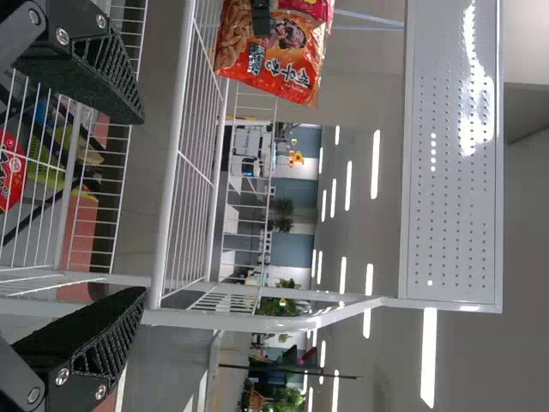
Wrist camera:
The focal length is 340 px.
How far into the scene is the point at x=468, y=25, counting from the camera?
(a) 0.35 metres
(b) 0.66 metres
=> (b)
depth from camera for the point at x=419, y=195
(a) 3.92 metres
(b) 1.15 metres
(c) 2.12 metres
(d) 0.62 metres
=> (d)
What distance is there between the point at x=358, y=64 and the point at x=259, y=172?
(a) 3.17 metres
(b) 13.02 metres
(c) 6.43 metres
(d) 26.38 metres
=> (a)
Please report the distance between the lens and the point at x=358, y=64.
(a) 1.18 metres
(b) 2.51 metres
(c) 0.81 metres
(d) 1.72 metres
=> (d)
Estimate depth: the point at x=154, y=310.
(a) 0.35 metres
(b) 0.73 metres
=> (a)
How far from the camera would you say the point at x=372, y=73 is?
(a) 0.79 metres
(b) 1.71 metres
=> (b)
